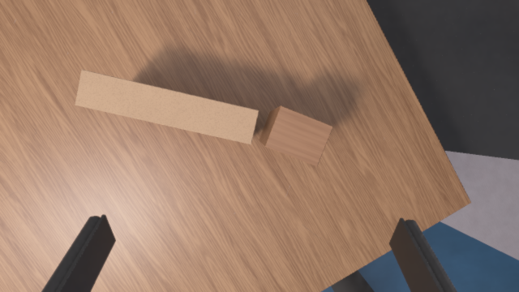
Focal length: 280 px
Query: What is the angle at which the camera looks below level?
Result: 85 degrees
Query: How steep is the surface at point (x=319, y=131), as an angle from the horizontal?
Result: 0 degrees
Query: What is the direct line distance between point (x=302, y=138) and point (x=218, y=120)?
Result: 4 inches
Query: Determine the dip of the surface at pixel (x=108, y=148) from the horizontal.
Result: 0 degrees
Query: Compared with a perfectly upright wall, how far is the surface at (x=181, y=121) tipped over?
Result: 90 degrees
